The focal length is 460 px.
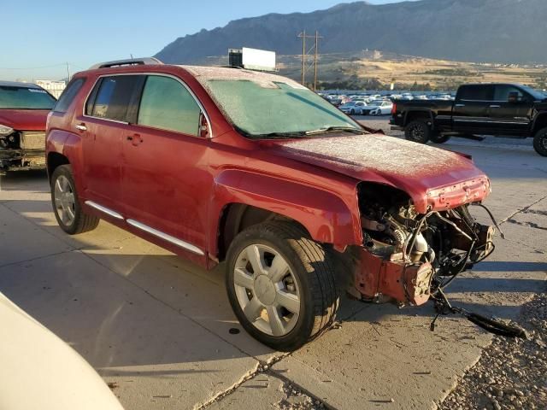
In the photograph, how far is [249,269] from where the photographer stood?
3.15 m

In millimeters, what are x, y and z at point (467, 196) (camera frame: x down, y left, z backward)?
(-58, -1254, -3000)

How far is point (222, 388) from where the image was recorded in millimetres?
2635

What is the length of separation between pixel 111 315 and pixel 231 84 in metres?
2.00

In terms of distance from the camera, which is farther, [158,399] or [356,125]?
[356,125]

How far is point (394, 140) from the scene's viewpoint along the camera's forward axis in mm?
3871

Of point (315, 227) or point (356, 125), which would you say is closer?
point (315, 227)

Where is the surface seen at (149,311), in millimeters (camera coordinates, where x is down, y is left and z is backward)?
(802, 931, -3490)

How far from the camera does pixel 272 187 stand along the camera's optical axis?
2.86 meters

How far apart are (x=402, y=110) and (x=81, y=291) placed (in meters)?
13.9

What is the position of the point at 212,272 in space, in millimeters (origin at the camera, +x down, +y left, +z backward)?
(616, 561, -4250)

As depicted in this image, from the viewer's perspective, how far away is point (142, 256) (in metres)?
4.60

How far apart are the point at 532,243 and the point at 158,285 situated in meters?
4.19

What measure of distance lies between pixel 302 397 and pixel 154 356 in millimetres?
984

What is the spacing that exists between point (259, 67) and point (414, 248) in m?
3.39

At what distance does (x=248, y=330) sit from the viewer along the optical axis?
3127 millimetres

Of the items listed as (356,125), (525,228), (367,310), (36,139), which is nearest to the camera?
(367,310)

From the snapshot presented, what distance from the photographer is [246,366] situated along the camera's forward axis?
2832 millimetres

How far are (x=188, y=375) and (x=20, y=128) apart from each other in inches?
267

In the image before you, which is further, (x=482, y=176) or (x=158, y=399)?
(x=482, y=176)

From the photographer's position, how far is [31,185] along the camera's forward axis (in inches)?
319

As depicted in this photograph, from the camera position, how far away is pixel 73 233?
5148 mm

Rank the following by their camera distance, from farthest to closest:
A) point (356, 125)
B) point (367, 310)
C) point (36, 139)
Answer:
point (36, 139) > point (356, 125) > point (367, 310)
